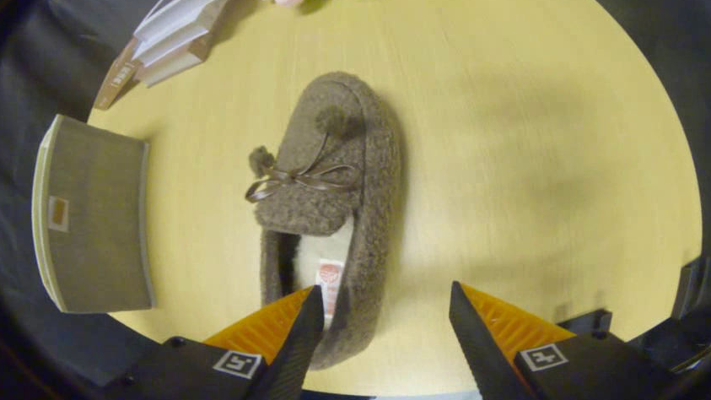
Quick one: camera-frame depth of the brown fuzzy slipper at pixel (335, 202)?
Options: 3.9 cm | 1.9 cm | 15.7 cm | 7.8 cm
15.7 cm
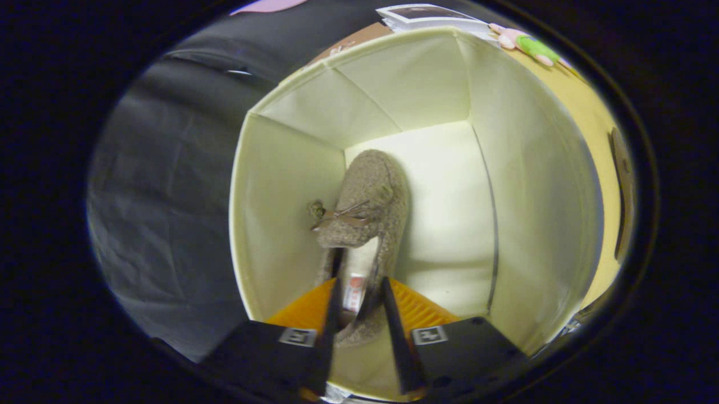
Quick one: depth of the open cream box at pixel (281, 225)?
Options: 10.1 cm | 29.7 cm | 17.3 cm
17.3 cm
